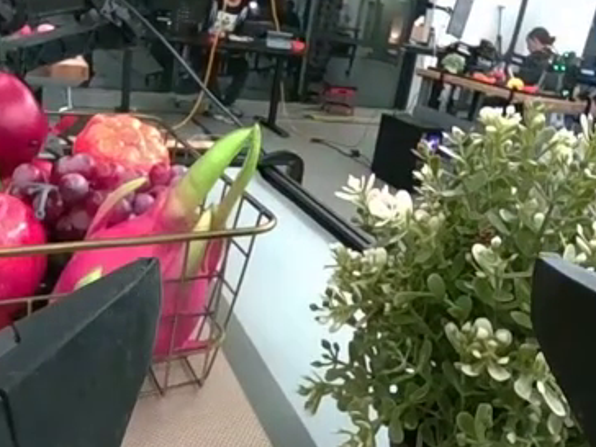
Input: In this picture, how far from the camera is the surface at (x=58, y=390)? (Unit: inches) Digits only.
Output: 2.8
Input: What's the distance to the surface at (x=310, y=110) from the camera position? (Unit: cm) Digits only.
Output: 480.1
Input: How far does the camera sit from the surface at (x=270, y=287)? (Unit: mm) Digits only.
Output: 492
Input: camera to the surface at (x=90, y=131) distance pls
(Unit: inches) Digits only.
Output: 16.6
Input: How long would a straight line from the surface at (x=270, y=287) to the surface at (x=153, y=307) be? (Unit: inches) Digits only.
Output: 15.4
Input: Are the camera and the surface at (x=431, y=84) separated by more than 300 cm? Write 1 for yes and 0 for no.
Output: 1
